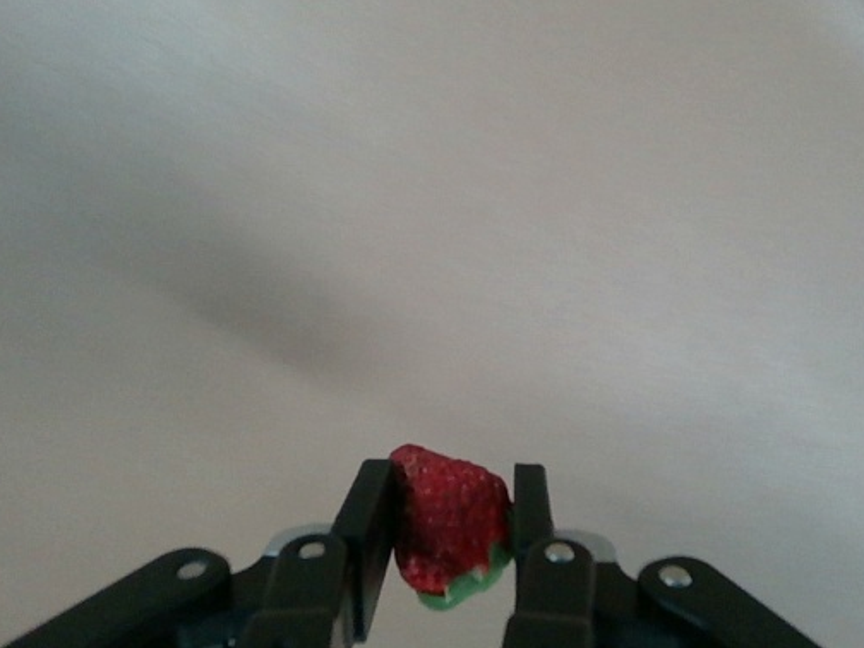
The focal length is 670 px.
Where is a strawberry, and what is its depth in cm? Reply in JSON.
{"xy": [448, 523], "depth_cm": 13.7}
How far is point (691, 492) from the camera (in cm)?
29.9
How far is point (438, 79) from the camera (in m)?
0.282
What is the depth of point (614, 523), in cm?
29.8
